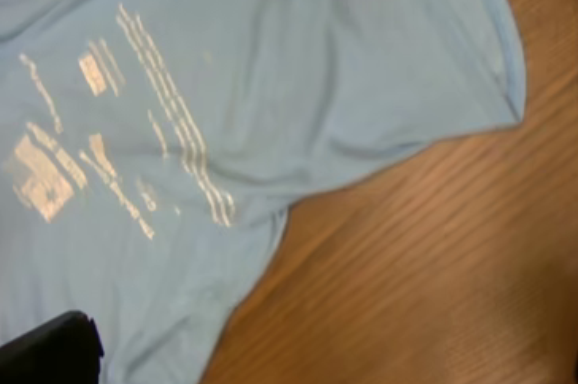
State whether the light blue T-shirt located at (245, 32) appears left or right of the gripper.
=> left
Robot self-check: advance 800 millimetres in gripper direction; still short of the light blue T-shirt located at (245, 32)? (yes/no)
=> no
